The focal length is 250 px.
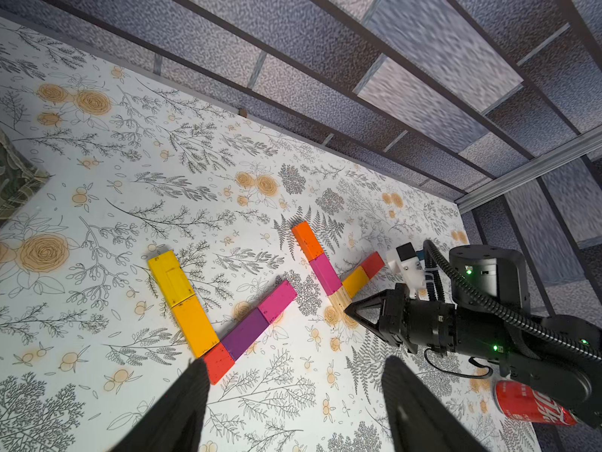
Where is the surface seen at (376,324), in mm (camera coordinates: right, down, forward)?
(111, 137, 382)

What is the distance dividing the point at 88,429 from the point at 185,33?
481mm

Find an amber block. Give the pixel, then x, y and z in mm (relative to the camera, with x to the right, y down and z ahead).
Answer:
[194,326], at (-123, 108, 288)

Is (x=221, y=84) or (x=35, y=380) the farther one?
(x=221, y=84)

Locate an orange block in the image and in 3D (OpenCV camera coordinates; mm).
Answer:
[307,240], at (11, 23, 426)

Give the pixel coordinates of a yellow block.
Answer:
(170, 280)

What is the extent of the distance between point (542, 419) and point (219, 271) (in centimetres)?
63.8

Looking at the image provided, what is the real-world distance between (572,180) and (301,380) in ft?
2.657

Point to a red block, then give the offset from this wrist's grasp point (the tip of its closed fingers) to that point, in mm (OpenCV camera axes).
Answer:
[219,362], offset (-91, 96, 192)

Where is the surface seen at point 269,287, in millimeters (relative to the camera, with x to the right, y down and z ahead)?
(-47, 85, 373)

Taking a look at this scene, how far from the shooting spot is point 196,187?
1.219ft

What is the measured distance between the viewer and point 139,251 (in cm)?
30.0

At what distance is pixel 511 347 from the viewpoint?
0.273 metres

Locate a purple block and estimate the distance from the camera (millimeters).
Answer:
(245,332), 316 millimeters

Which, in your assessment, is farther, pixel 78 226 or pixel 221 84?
pixel 221 84

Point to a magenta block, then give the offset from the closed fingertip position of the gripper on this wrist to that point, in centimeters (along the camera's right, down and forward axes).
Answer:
(278, 299), offset (-3.0, 4.7, 26.2)

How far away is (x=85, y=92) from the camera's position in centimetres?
33.7

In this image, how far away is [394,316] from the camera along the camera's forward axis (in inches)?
13.21

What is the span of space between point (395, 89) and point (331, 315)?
41.7 centimetres

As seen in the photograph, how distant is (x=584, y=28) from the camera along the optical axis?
43.8 centimetres

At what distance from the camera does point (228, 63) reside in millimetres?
431

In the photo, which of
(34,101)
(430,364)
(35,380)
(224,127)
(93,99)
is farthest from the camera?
(430,364)

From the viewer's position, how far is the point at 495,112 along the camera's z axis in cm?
57.3
